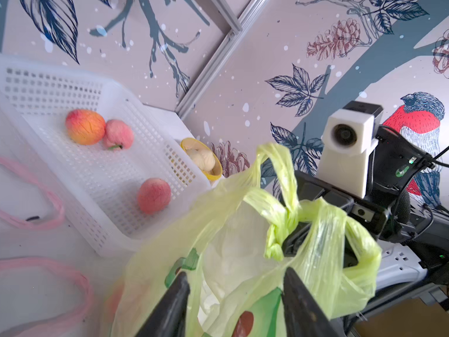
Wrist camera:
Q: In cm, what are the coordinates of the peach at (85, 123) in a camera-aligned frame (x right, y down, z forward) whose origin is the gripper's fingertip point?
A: (-28.3, -12.8, 28.3)
